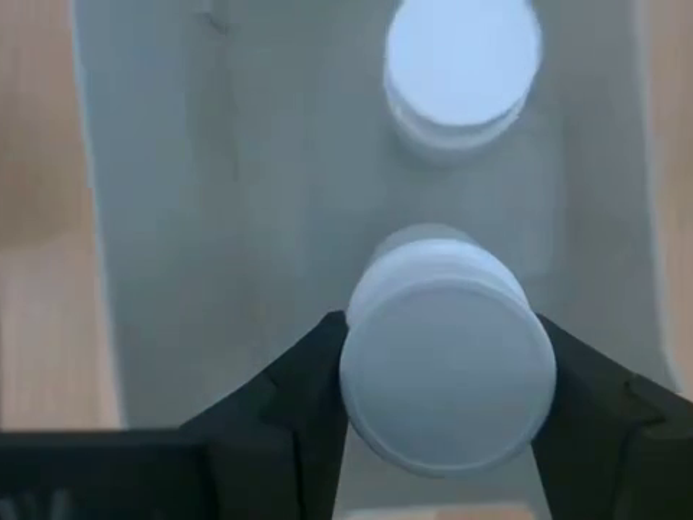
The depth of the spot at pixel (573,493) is 6.7 centimetres.
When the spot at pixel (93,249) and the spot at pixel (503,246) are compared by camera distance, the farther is the spot at pixel (93,249).
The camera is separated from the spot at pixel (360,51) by 17.8 centimetres.
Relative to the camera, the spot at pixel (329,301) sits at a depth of 18.6 centimetres.
